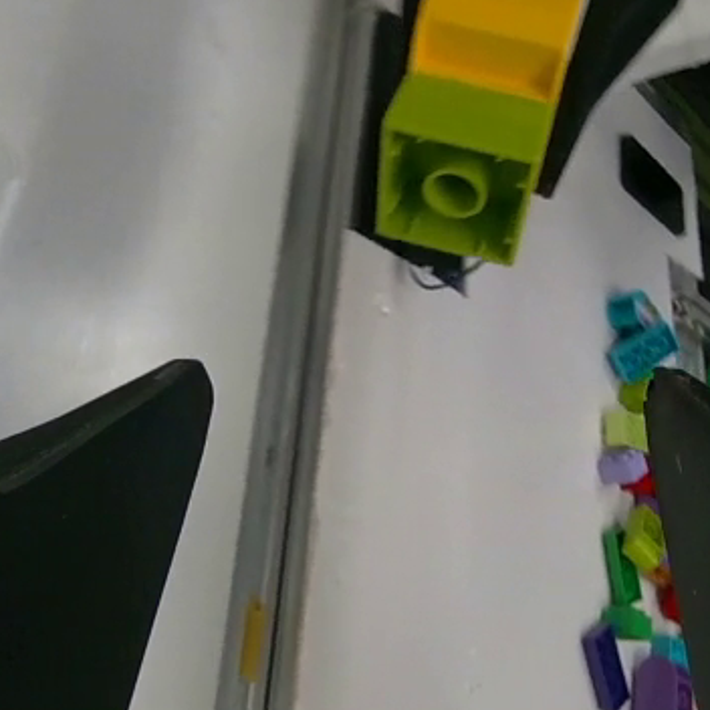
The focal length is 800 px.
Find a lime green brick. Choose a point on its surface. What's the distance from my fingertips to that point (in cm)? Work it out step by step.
Where the fingertips would meet: pixel (417, 384), depth ≈ 14.9 cm
Lime green brick: pixel (464, 146), depth ≈ 15.4 cm
Forward = object depth - fingertip depth = 15.4 - 14.9 = 0.5 cm
Right of the fingertips ≈ 0.9 cm
Down from the fingertips ≈ -4.6 cm
Distance = √(forward² + right² + down²) = √(0.5² + 0.9² + (-4.6)²) = 4.7 cm
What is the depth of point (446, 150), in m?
0.162
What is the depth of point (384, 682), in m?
0.462
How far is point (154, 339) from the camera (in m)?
0.406
